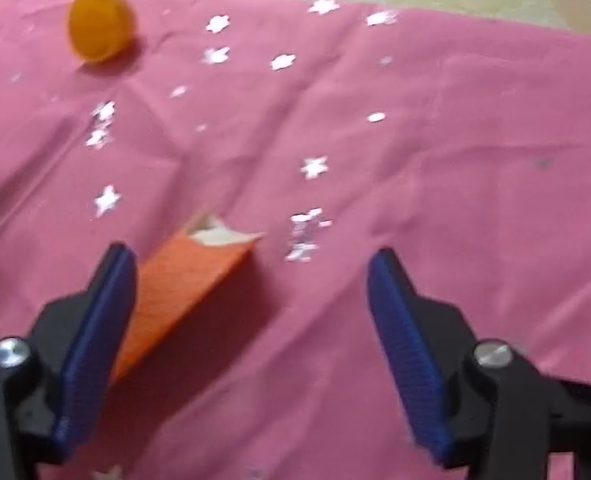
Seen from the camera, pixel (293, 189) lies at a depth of 187 mm.
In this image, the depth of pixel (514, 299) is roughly 151 mm.
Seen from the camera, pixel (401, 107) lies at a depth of 201 mm.
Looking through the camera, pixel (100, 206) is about 194 mm away.
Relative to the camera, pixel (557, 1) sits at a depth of 1359 mm.
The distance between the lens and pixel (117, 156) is 208 mm.
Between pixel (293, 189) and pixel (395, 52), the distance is 90 mm.
